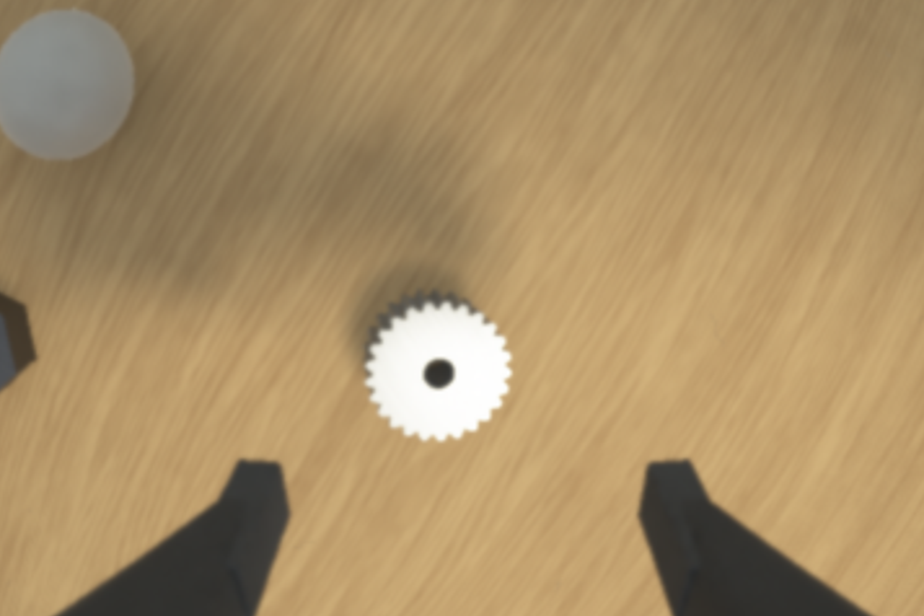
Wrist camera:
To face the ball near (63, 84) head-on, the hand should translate 0.100 metres left and 0.082 metres up.
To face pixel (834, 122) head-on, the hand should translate 0.147 metres right and 0.066 metres up.
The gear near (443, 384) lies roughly 0.069 metres from the fingertips.
